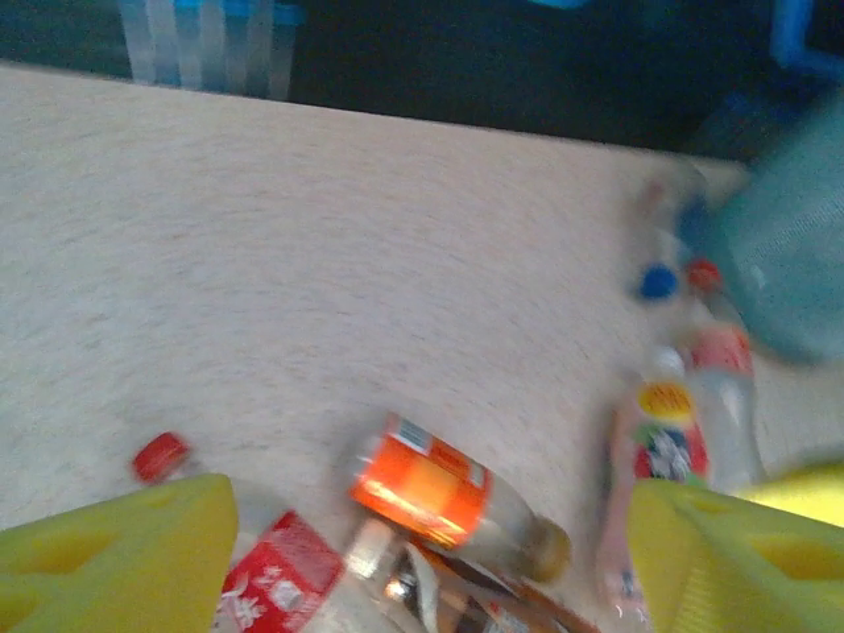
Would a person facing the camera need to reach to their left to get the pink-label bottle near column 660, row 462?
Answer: yes
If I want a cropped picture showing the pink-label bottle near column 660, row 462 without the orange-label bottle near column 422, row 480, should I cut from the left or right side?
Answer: left
